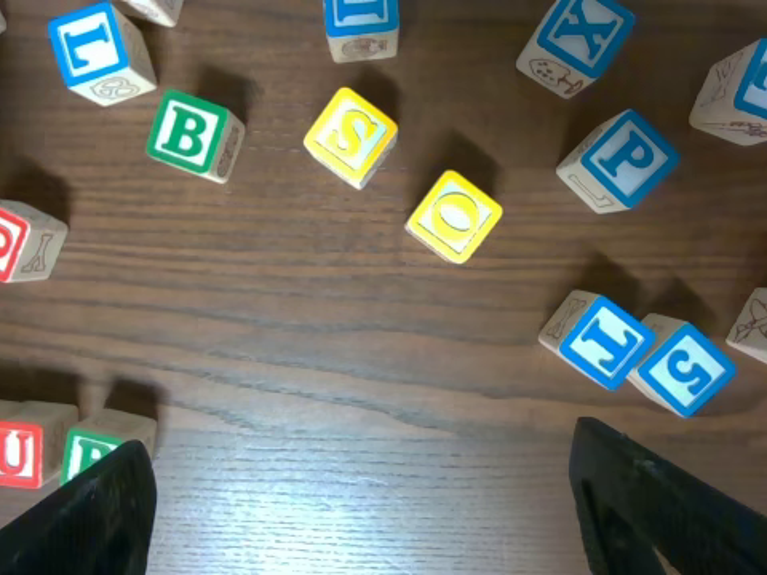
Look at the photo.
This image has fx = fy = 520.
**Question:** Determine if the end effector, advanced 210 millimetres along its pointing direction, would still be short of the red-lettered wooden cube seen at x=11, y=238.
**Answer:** no

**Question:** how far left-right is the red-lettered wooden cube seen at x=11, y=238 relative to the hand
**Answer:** 150 millimetres left

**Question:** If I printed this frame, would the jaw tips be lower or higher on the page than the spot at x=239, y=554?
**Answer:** higher

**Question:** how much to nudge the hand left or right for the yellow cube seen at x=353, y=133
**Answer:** 2 millimetres right

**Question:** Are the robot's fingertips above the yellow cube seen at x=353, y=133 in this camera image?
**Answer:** no

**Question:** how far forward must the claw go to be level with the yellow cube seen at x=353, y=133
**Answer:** 151 millimetres

